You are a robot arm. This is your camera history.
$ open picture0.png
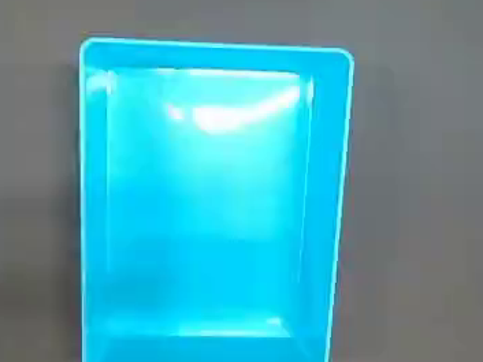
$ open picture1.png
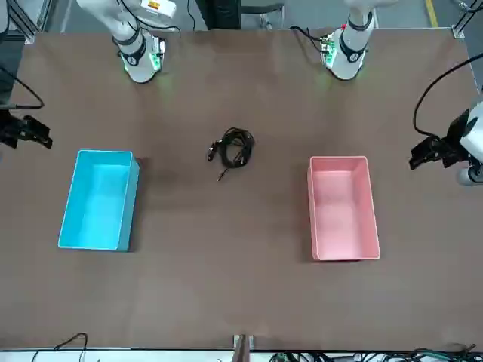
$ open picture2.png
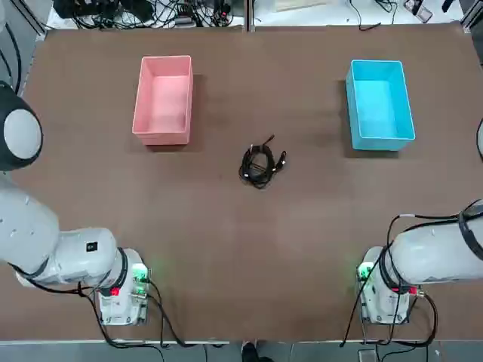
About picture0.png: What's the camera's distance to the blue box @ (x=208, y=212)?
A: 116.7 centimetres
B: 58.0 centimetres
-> B
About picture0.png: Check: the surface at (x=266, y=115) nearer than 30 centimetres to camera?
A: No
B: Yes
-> A
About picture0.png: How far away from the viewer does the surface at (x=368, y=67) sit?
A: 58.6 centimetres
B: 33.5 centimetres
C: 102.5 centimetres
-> A
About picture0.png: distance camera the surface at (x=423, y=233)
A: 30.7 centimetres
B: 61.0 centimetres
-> B
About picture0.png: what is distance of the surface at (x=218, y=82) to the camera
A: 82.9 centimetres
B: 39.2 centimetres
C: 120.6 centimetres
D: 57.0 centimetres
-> D
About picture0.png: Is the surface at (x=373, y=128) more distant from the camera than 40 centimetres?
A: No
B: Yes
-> B
